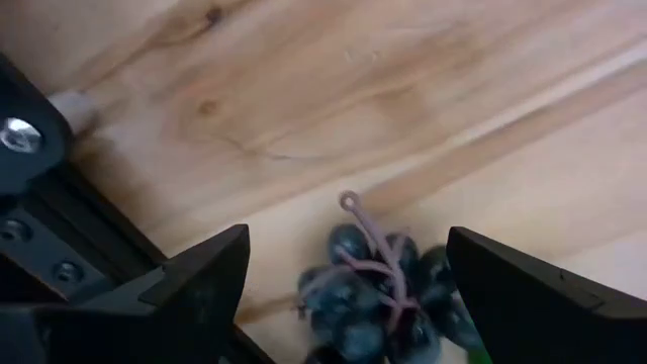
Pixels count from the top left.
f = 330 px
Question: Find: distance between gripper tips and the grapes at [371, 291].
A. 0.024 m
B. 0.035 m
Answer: A

